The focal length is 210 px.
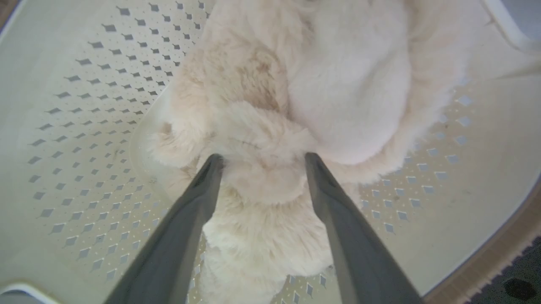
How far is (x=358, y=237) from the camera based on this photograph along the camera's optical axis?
6.3 cm

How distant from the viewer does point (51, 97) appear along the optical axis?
12.4 cm

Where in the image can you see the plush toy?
[337, 85]

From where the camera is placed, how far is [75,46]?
0.369 feet

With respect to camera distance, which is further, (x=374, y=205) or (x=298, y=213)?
(x=374, y=205)

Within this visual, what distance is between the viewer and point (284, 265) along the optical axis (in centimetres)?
12.5

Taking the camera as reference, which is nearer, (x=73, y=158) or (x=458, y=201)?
(x=458, y=201)

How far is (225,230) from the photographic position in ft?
0.399

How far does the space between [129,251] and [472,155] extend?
10.48 inches

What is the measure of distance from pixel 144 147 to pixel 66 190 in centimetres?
8.9

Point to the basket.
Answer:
(84,127)

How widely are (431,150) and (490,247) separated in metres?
0.072

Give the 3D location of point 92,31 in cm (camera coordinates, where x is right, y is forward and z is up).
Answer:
(-10.0, 11.3, 6.6)

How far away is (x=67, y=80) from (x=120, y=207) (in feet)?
0.401

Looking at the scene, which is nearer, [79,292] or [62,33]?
[62,33]

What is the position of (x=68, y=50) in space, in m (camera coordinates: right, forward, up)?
(-0.113, 0.111, 0.055)

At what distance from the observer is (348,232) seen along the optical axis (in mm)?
66

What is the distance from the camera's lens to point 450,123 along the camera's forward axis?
0.453ft

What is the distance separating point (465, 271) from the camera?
0.095 metres
